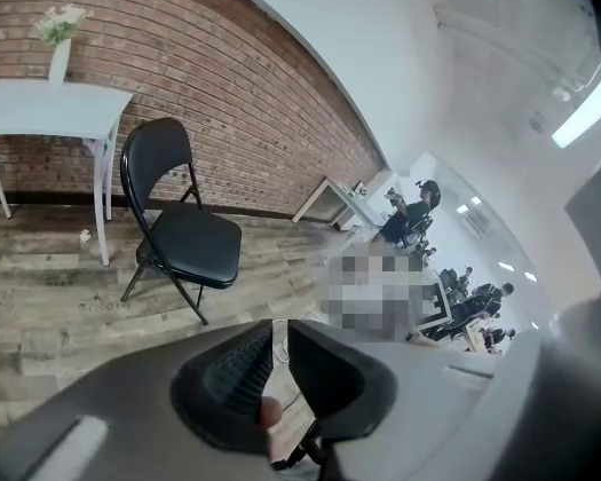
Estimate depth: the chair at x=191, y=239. Looks like 61.8 cm.
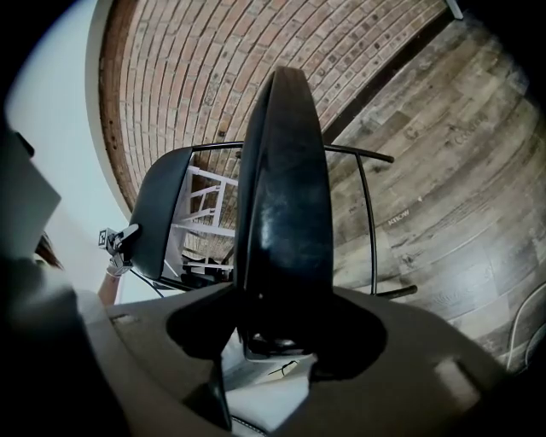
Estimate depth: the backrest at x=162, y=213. Looks like 29.8 cm.
